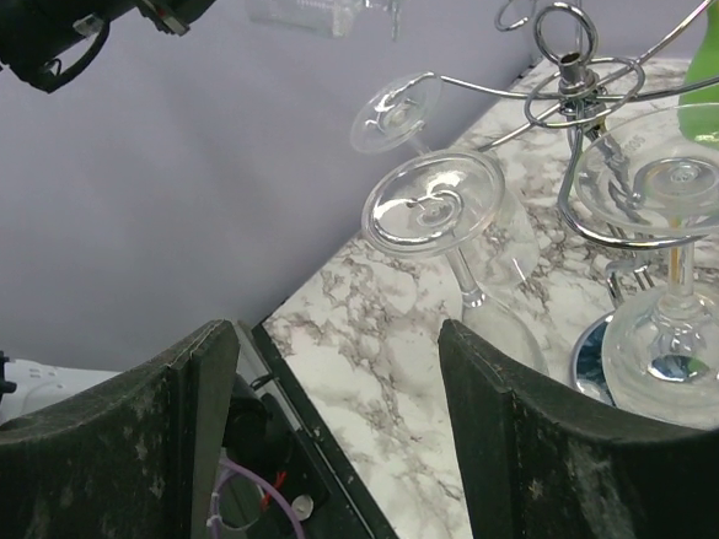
Checking: how far is pixel (580, 119) from my camera right now in mm?
233 mm or so.

What's the z-distance of pixel (221, 107) from the camera in mm?
Around 687 mm.

How far is pixel (151, 454) from where the picture was taken in mm?
I'd estimate 88 mm.

Which lies at a shorter distance from the camera: pixel (428, 62) or pixel (451, 441)?
Pixel (451, 441) is the nearer one.

Say the depth of pixel (269, 167). Report lengths in mm.
It's about 758 mm away.

How far away from the viewer does pixel (248, 319) sit in mm?
Its depth is about 851 mm.

Measure pixel (428, 62) to pixel (580, 119), straight line. Report lengths in mm.
Looks like 653 mm.

